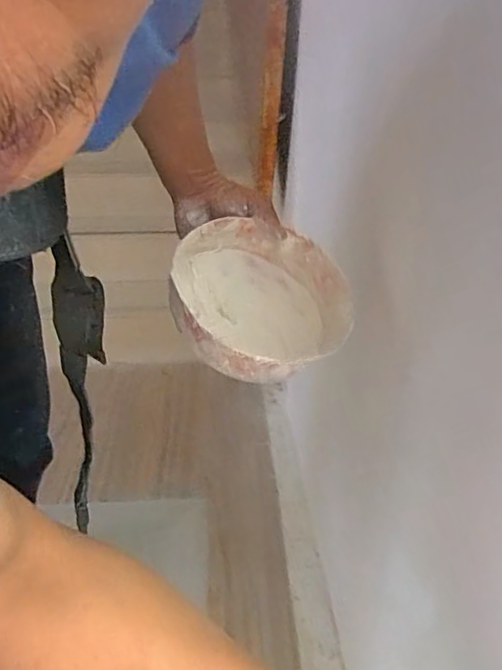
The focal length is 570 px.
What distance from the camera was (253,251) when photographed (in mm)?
694

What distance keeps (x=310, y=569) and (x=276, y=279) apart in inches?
26.17

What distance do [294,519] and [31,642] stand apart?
37.16 inches

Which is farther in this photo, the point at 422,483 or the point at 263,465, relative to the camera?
the point at 263,465

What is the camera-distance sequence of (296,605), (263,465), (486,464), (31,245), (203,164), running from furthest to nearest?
(263,465)
(296,605)
(203,164)
(486,464)
(31,245)

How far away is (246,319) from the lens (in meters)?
0.651

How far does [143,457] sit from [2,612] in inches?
42.97

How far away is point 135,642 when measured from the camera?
34.3 centimetres

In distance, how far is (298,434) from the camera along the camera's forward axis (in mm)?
1361

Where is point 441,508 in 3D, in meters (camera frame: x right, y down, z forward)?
(0.179, 0.163, 0.530)

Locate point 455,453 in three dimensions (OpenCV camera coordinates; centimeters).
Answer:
(18.1, 10.4, 49.9)

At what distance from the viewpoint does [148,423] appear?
1.523 m

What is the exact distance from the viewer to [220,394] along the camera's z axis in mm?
1660

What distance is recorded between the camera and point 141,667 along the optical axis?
1.101 ft

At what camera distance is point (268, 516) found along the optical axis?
1242mm

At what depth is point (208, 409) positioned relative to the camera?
160.8cm

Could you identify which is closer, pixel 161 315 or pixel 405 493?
pixel 405 493

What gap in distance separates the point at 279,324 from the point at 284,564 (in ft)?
2.130

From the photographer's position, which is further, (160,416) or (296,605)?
(160,416)

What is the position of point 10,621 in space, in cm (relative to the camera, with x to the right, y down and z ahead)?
(-13.4, 16.0, 32.1)

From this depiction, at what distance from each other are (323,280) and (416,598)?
0.364 meters

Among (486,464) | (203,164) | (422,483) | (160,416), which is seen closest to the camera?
(486,464)

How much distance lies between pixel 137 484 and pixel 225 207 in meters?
0.815
